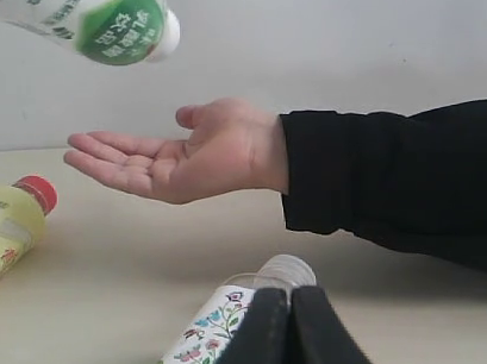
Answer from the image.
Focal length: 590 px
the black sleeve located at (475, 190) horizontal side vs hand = right
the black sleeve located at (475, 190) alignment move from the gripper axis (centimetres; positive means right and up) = (12.6, -7.3)
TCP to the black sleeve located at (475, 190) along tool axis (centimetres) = 24.7
